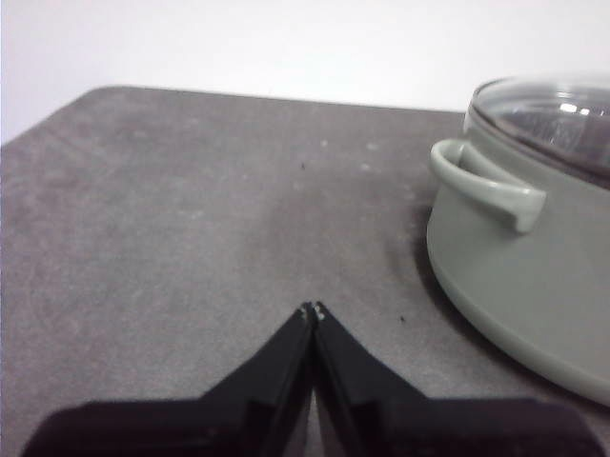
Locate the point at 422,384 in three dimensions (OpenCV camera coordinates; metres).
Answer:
(0.066, 0.094, 0.262)

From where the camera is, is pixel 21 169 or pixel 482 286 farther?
pixel 21 169

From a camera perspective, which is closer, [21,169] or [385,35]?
[21,169]

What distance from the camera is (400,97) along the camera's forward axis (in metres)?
0.76

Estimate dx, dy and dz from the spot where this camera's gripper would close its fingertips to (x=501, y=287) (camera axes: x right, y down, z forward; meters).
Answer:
(0.109, 0.007, 0.118)

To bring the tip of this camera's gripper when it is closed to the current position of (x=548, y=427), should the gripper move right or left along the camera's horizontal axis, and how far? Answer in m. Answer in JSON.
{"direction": "right", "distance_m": 0.029}

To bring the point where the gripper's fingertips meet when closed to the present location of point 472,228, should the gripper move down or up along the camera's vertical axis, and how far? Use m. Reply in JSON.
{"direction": "up", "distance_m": 0.027}

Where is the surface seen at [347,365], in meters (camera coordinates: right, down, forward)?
(0.007, 0.028, 0.090)

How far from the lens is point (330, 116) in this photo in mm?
684

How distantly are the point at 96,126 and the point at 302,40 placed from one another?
343 mm

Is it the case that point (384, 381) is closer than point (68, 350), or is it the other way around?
point (384, 381)

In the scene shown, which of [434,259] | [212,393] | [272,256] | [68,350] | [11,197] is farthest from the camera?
[11,197]

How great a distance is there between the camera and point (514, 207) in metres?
0.22

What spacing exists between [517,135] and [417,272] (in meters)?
0.15

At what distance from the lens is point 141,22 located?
2.242 feet

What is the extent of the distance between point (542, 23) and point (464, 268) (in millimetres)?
607

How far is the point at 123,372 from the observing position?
0.825 feet

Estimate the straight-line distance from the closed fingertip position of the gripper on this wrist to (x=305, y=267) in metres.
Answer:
0.22

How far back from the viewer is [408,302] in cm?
32.3

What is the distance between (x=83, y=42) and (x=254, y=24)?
275 mm

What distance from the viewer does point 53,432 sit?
0.05 meters

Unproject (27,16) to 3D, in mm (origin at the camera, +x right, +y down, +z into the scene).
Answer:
(-444, -332, 671)

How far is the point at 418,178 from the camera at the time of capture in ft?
1.67

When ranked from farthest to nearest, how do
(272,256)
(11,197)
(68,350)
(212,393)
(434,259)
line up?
(11,197) > (272,256) > (434,259) > (68,350) > (212,393)

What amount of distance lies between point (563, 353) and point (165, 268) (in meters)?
0.27

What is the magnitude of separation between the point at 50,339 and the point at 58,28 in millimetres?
614

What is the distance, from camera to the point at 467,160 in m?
0.26
